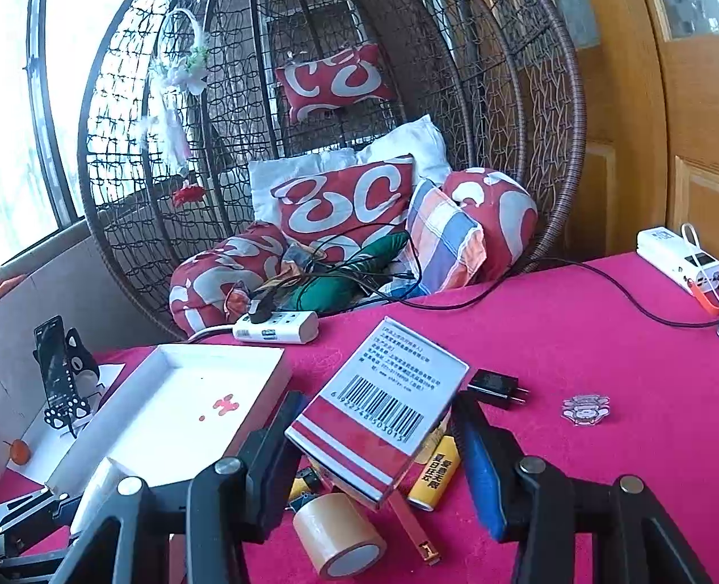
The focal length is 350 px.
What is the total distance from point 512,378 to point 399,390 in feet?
0.822

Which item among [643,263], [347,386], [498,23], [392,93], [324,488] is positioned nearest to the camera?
[347,386]

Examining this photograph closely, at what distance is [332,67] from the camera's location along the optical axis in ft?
2.730

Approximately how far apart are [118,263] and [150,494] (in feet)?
2.255

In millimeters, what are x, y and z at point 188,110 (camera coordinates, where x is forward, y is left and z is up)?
(792, 476, 501)

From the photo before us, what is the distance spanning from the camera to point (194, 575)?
1.56 inches

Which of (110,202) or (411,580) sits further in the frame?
(110,202)

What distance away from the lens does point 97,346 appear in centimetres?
65.3

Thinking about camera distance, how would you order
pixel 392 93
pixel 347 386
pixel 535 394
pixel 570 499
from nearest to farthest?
pixel 570 499 < pixel 347 386 < pixel 535 394 < pixel 392 93

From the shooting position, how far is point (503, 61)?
1.967 feet

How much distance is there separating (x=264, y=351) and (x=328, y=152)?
76.0 centimetres

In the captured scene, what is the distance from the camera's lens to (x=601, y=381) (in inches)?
10.78

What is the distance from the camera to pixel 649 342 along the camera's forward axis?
285 mm

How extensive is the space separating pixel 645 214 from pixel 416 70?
2.381ft

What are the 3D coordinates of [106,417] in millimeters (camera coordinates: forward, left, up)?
(373, 358, -170)

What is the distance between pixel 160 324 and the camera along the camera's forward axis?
58.3 centimetres

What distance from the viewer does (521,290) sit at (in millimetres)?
446

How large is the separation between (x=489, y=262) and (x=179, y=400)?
469 mm

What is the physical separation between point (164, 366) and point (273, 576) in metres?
0.392

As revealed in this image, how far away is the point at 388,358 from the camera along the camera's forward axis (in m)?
0.096

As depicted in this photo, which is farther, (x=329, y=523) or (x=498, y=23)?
(x=498, y=23)

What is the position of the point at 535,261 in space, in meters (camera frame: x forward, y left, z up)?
(0.476, -0.261, 0.047)

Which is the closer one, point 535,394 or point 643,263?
point 535,394
